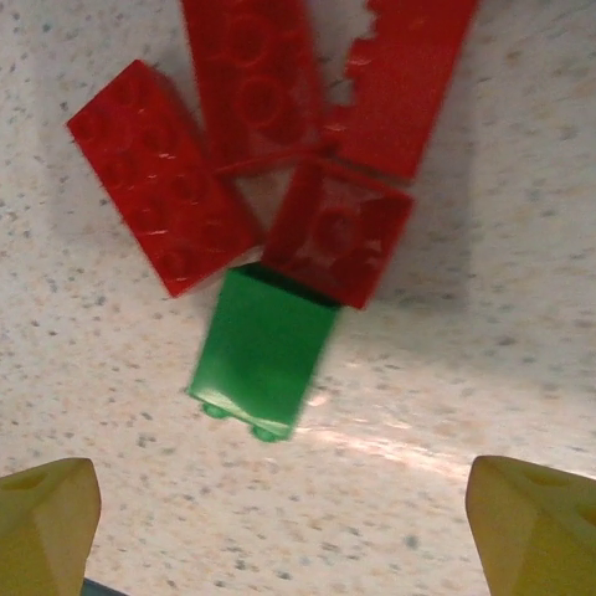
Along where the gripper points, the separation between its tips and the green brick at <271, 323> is 4.3 centimeters.
